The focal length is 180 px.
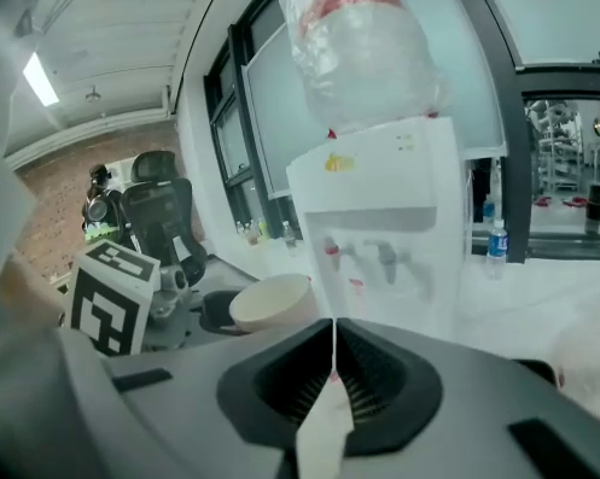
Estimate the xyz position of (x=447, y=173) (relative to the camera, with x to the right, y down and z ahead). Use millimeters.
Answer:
(148, -68, 143)

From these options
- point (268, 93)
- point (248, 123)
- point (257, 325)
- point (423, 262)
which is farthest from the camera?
point (248, 123)

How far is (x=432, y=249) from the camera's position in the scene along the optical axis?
0.208 meters

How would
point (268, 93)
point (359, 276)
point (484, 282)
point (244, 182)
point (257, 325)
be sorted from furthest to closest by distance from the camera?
point (244, 182)
point (268, 93)
point (484, 282)
point (359, 276)
point (257, 325)

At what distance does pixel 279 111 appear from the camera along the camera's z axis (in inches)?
45.07

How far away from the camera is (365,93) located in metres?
0.228

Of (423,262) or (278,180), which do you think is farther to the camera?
(278,180)

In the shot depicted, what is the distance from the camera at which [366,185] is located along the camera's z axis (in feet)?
0.723

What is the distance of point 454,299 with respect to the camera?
0.603ft

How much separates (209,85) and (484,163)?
9.416ft

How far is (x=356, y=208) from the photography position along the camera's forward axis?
0.247 m

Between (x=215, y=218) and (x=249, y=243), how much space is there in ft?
2.518

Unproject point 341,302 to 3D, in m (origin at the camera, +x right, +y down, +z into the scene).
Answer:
(0.094, 0.150, 0.414)

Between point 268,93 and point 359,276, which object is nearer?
point 359,276

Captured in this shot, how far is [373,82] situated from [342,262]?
330 millimetres

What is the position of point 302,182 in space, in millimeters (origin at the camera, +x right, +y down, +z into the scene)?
(3, -102, 322)

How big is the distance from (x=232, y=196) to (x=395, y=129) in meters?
2.321

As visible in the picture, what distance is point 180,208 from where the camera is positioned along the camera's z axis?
1149 millimetres

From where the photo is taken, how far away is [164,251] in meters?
1.082

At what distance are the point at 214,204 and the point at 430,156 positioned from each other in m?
2.355

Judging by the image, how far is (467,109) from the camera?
1.331ft

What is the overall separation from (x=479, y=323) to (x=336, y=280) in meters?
0.445

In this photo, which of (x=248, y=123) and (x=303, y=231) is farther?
(x=248, y=123)
